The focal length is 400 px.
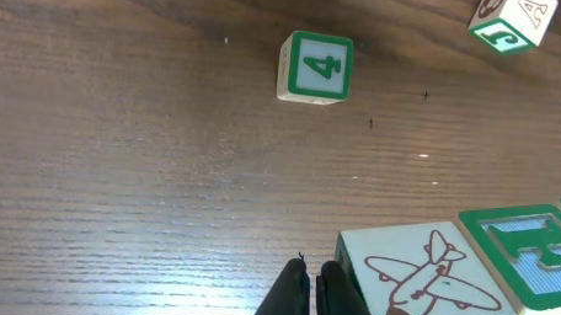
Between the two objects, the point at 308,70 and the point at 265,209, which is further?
the point at 265,209

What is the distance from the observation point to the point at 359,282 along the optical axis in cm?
8.4

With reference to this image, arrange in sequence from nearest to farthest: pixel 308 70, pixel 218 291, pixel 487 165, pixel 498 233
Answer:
1. pixel 498 233
2. pixel 308 70
3. pixel 218 291
4. pixel 487 165

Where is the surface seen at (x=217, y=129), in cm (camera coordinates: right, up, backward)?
(-3.1, 1.4, -20.5)

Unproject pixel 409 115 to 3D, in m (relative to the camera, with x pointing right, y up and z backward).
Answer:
(0.074, 0.024, -0.224)

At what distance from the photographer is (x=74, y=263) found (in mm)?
197

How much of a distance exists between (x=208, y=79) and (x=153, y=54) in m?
0.028

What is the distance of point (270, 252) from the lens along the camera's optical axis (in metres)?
0.214

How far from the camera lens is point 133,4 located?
195mm

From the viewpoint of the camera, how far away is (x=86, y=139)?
0.195m

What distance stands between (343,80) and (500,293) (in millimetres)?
123

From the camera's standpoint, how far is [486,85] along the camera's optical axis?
0.761 ft

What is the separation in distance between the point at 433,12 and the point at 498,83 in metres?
0.060

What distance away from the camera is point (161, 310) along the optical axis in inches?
8.09

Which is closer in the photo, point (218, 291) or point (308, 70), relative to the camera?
point (308, 70)

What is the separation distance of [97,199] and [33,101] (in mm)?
53

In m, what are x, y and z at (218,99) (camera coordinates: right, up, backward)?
(-0.031, 0.030, -0.204)

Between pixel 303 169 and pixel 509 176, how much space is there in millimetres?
133

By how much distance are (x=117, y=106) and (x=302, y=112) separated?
0.090 metres

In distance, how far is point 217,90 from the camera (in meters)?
0.204

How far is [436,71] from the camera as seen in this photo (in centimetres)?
22.5

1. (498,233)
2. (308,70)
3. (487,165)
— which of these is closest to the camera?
(498,233)

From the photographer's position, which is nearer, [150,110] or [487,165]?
[150,110]
